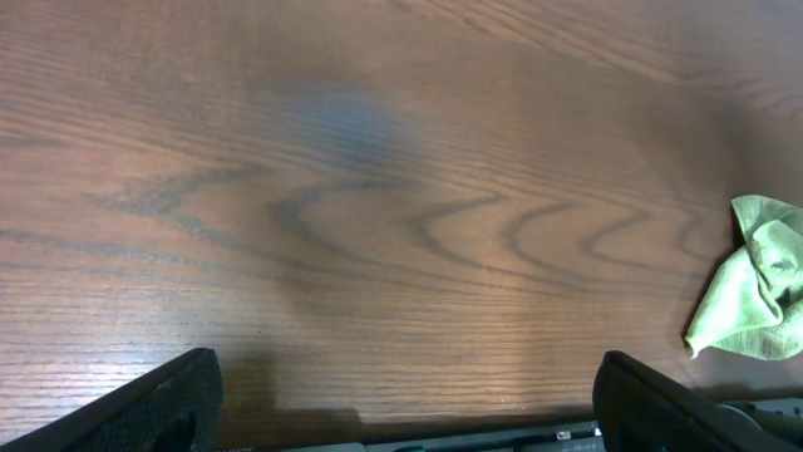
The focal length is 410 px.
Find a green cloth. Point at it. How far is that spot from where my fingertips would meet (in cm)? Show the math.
Where the fingertips would meet: pixel (400, 371), depth ≈ 9.5 cm
Green cloth: pixel (748, 318), depth ≈ 46.4 cm
Forward = object depth − fingertip depth = 46.4 − 9.5 = 36.9 cm
Right of the fingertips ≈ 39.7 cm
Down from the fingertips ≈ 7.1 cm
Total distance = √(forward² + right² + down²) = √(36.9² + 39.7² + 7.1²) = 54.7 cm
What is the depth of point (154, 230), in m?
0.292
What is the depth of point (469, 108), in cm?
40.9
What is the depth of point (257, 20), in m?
0.348
